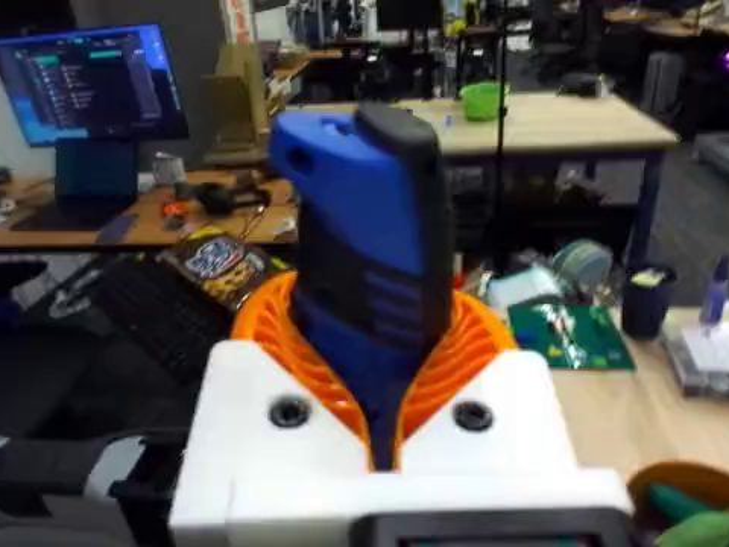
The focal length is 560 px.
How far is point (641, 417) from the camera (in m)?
0.699
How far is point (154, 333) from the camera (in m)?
0.968
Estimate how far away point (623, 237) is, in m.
2.250
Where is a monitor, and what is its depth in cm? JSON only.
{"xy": [90, 84], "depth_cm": 184.0}
